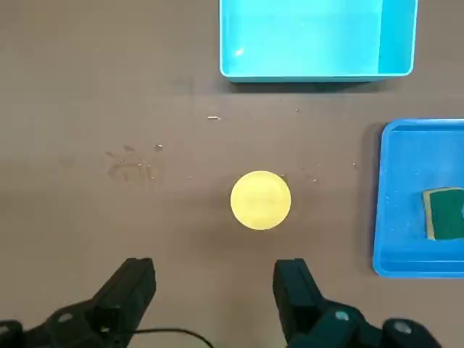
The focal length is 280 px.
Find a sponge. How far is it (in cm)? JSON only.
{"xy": [444, 213], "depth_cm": 56.5}
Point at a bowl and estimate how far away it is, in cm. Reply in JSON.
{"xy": [261, 200], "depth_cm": 56.0}
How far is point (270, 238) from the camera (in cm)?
61.1
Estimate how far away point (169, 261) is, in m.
0.622
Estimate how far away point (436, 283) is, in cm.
62.2
